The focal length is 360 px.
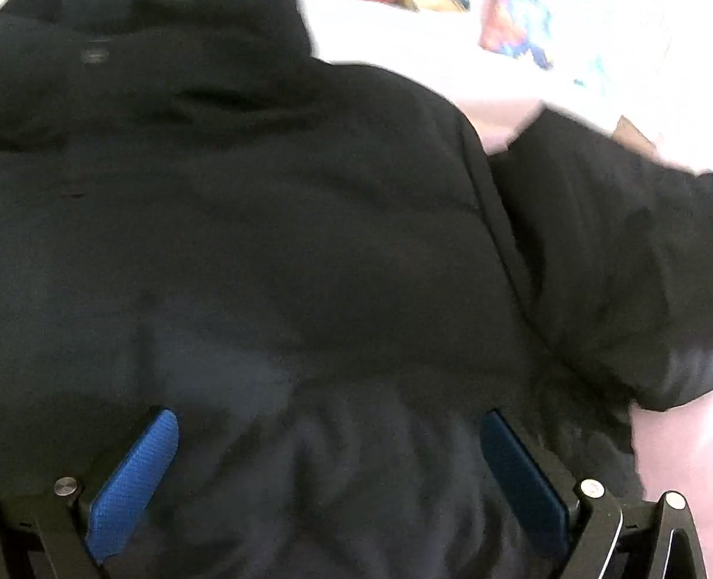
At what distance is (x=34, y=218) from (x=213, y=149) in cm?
11.4

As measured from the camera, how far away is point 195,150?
172 mm

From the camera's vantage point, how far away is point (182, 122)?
0.562 ft

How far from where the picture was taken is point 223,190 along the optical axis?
0.561 ft

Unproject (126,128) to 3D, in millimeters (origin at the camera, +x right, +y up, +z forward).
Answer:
(-130, 95, 160)

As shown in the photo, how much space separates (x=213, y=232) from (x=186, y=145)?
5.8 centimetres

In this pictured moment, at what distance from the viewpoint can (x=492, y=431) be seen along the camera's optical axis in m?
0.100

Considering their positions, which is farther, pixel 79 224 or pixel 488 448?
pixel 79 224

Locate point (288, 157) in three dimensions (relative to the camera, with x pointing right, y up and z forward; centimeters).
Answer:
(-3.6, 7.3, 18.5)

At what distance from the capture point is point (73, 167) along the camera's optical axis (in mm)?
149

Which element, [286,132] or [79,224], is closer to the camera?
[79,224]

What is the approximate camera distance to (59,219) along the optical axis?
0.468 ft

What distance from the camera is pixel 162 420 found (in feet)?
0.320

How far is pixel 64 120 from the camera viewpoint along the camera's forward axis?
0.140 meters

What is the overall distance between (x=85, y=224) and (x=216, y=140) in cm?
8.6

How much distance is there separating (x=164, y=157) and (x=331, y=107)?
3.96 inches

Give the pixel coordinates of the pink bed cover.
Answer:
(699,472)

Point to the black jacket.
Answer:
[219, 261]

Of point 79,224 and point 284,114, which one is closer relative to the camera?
point 79,224
